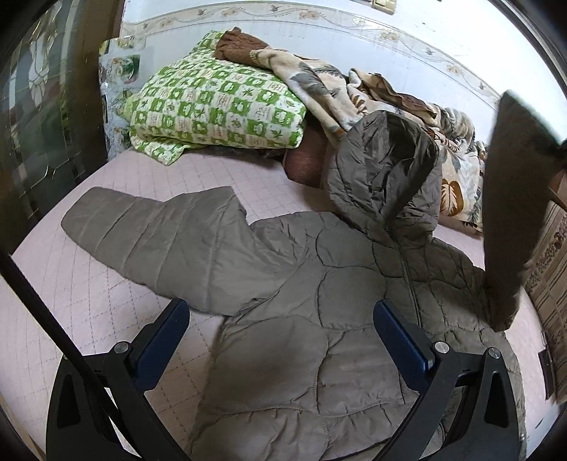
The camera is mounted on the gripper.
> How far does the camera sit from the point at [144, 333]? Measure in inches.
Looks like 2.8 inches.
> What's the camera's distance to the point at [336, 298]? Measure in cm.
It's about 25.4 centimeters away.
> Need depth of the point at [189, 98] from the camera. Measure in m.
It's 0.413 meters away.
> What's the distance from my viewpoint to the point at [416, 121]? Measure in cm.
The depth is 49.1 centimeters.
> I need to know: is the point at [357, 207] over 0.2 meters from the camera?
yes
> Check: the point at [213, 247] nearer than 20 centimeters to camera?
no
